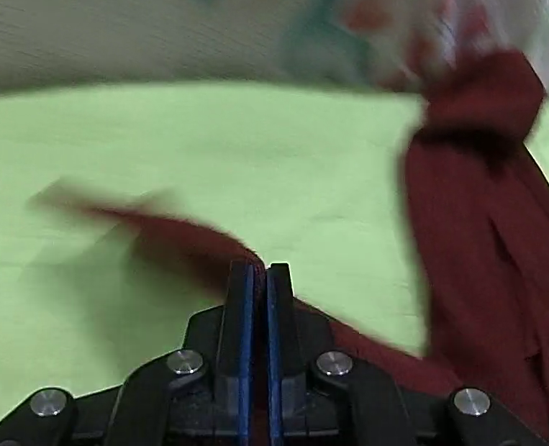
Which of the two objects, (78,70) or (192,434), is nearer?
(192,434)

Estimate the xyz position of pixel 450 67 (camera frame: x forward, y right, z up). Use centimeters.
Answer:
(33.1, 14.7, 12.4)

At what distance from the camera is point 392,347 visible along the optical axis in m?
0.229

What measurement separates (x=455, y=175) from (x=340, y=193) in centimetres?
9.1

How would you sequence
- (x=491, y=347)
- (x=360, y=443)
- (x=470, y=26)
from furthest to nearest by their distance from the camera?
(x=470, y=26) > (x=491, y=347) > (x=360, y=443)

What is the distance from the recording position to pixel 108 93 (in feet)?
0.831

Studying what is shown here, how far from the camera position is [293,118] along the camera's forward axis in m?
0.281

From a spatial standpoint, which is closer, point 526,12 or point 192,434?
point 192,434

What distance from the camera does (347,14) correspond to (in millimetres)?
280

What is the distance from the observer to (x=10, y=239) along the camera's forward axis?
0.676ft

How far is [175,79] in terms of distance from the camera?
288 mm

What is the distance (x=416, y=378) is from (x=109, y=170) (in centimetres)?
20.1

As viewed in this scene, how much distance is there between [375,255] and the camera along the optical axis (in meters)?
0.256

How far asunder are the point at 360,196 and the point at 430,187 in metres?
0.052

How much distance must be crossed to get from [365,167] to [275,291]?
19.1 centimetres

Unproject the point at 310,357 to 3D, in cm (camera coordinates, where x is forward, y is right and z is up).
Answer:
(8.6, 0.7, -2.7)

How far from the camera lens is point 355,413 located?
0.069m

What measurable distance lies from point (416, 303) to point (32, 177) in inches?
9.09

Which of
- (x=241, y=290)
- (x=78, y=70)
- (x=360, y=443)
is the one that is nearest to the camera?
(x=360, y=443)

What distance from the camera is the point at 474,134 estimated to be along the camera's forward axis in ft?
1.020

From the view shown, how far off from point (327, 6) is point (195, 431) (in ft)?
0.905

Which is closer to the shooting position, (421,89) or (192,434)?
(192,434)

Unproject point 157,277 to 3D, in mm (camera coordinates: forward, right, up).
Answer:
(219, -59, -28)
